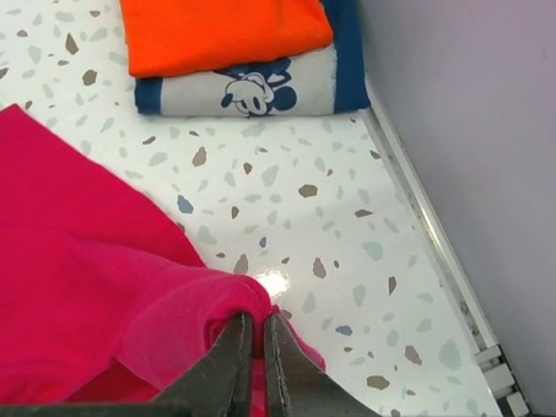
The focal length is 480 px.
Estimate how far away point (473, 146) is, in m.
0.441
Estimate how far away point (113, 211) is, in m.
0.452
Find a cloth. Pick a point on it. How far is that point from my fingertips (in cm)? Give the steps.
Where the fingertips would meet: pixel (258, 324), depth ≈ 14.9 cm
Cloth: pixel (194, 19), depth ≈ 45.4 cm
Ahead = object depth − fingertip depth = 45.4 − 14.9 = 30.5 cm
Right of the fingertips ≈ -6.3 cm
Down from the fingertips ≈ -25.2 cm
Distance = √(ahead² + right² + down²) = √(30.5² + (-6.3)² + (-25.2)²) = 40.1 cm
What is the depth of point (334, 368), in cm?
44.4
